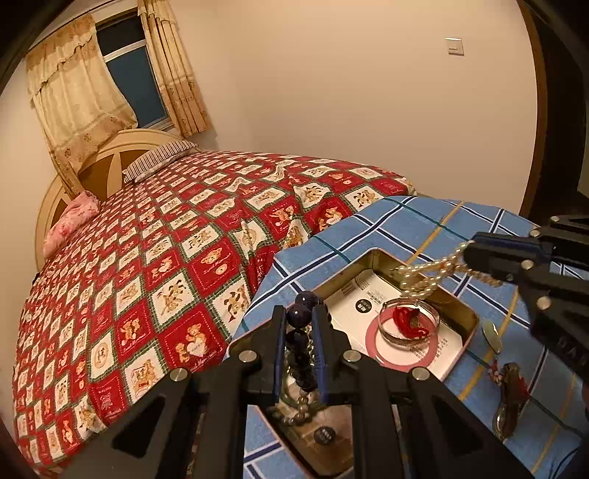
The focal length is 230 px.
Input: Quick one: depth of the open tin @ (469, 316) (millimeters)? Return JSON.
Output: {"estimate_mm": 165}
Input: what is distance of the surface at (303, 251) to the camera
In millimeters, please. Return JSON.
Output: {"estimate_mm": 308}
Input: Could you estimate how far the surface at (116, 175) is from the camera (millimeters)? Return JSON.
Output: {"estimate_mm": 1382}
